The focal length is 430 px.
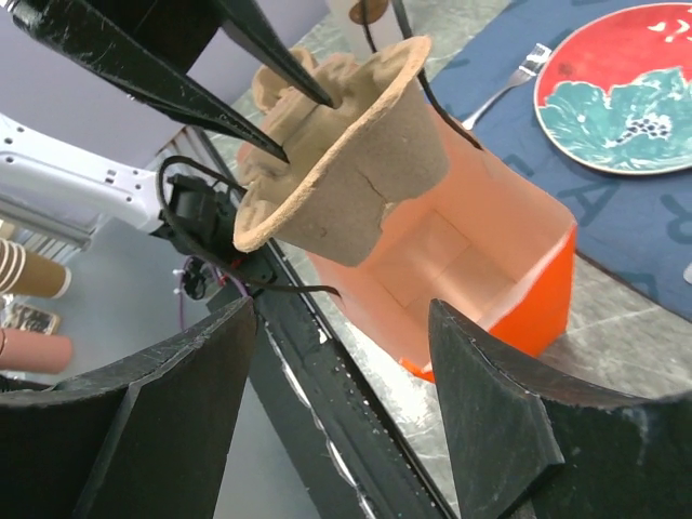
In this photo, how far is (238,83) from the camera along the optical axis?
2.570 ft

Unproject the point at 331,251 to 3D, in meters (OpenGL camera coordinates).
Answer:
(-0.009, 0.002, -0.169)

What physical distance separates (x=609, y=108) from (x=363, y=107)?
393mm

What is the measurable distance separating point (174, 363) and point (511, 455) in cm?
6.7

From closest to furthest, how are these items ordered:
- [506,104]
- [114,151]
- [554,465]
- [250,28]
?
[554,465] < [250,28] < [506,104] < [114,151]

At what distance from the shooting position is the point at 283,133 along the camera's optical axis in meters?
0.232

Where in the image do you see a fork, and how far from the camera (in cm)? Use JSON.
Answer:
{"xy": [508, 87], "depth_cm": 54.1}

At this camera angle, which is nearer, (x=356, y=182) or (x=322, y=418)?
(x=356, y=182)

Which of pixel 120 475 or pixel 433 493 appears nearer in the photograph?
pixel 120 475

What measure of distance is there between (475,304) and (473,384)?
394 mm

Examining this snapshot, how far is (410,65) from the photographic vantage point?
0.148 metres

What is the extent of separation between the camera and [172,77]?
0.620 ft

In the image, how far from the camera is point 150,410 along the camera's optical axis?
0.250 feet

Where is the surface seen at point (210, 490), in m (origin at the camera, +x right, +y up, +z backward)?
(-0.037, -0.059, -0.107)

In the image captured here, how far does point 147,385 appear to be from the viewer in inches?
2.99

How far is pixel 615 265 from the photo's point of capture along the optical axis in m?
0.426

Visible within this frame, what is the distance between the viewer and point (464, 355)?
0.100 m

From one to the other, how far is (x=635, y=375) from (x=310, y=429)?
0.343 meters
